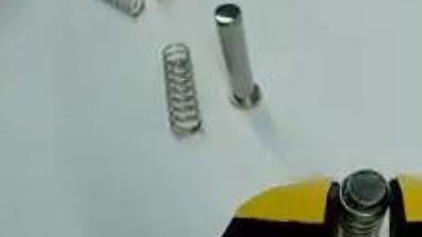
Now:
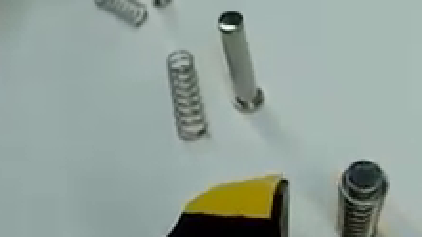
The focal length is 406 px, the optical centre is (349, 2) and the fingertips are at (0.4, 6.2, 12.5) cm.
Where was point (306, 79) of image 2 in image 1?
[305, 75]
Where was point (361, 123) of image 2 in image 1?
[362, 123]
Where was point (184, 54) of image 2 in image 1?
[180, 47]
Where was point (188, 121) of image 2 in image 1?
[181, 117]
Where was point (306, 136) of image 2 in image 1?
[303, 134]
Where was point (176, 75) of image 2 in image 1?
[171, 68]
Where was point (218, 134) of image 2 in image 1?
[212, 131]
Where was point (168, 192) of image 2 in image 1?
[162, 188]
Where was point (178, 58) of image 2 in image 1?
[174, 51]
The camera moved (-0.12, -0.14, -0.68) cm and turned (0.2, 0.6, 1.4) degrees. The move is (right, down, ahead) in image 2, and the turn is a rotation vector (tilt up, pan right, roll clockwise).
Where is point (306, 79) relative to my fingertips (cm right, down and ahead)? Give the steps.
In image 1: (305, 75)
Lens distortion: small
Without the rotation = (305, 75) rotated by (-0.2, -0.6, -1.4) degrees = (302, 78)
Parallax in x = 302 - 306 = -4 px, too small to triangulate
Estimated depth: about 22.4 cm
Right of the camera = (x - centre x) * depth / focal length = (306 - 349) * 22.4 / 406 = -2.4 cm
Down from the camera = (y - centre y) * depth / focal length = (79 - 2) * 22.4 / 406 = 4.2 cm
From the fingertips = (right, down, depth) - fingertips = (-2.4, 4.2, 22.4) - (0.4, 6.2, 12.5) = (-2.8, -2.0, 9.9) cm
If I closed now, would that point be between the fingertips? no
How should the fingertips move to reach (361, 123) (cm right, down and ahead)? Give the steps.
In image 1: (362, 123)
Lens distortion: small
Without the rotation = (362, 123) rotated by (-0.2, -0.6, -1.4) degrees = (361, 124)
Parallax in y = 124 - 123 = 1 px, too small to triangulate
Estimated depth: about 20.3 cm
Right of the camera = (x - centre x) * depth / focal length = (361 - 349) * 20.3 / 406 = 0.6 cm
Down from the camera = (y - centre y) * depth / focal length = (123 - 2) * 20.3 / 406 = 6.1 cm
From the fingertips = (right, down, depth) - fingertips = (0.6, 6.1, 20.3) - (0.4, 6.2, 12.5) = (0.2, -0.1, 7.8) cm
If I closed now, would that point be between the fingertips? no
